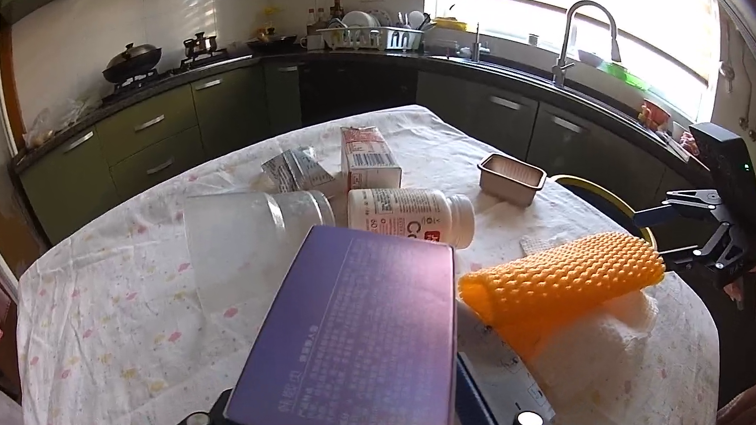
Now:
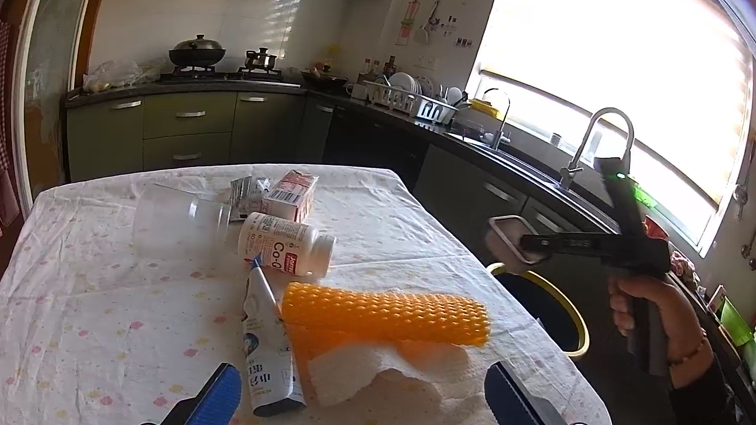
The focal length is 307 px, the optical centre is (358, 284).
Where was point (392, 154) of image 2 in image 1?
[383, 91]
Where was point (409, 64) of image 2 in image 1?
[355, 2]
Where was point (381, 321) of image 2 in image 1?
[596, 289]
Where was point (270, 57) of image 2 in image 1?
[210, 39]
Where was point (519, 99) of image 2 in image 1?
[483, 8]
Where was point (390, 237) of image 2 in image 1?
[473, 177]
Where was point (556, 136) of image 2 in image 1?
[533, 36]
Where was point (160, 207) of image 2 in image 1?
[218, 227]
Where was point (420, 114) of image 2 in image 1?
[390, 46]
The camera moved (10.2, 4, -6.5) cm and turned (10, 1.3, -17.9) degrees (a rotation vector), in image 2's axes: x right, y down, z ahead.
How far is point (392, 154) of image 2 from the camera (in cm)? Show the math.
Match in image 1: (383, 91)
Lens distortion: too large to triangulate
Estimated depth ≈ 111.1 cm
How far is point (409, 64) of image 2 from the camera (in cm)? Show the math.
Match in image 1: (355, 2)
Lens distortion: too large to triangulate
Estimated depth ≈ 146.8 cm
